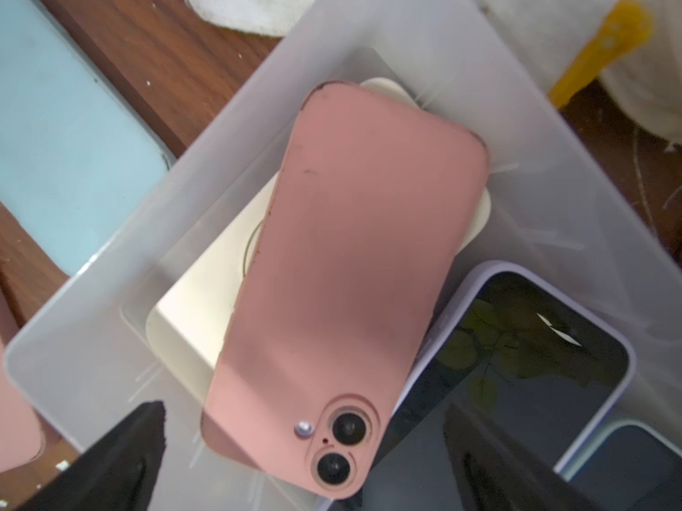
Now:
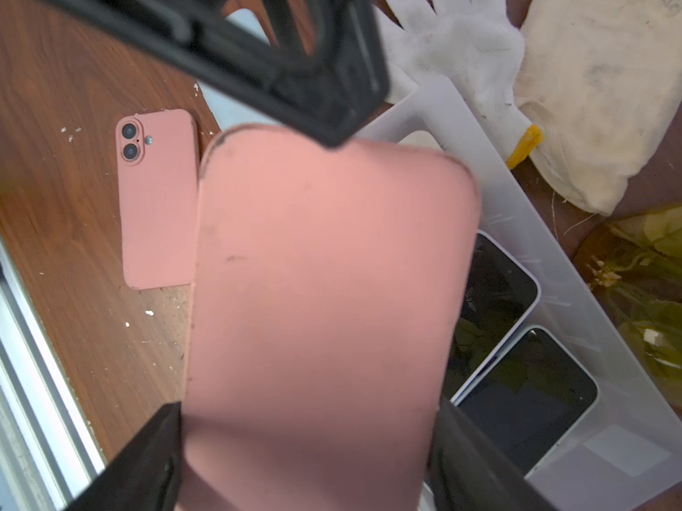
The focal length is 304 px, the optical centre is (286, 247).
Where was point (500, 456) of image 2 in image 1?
on the gripper
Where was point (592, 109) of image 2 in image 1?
out of view
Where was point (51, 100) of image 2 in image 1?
out of view
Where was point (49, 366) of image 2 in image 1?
out of view
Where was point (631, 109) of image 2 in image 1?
out of view
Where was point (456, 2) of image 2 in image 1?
out of view
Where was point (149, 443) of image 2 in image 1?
on the gripper
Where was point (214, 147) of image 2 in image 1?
moved
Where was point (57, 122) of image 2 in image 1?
out of view
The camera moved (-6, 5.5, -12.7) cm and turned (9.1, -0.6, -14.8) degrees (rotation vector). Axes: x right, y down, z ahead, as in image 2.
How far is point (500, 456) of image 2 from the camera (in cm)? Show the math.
Match in image 1: it moves with the camera, so can't triangulate
Depth ≈ 6.6 cm
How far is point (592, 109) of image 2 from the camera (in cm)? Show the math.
Match in image 1: out of view, so can't triangulate
Depth ≈ 25.9 cm
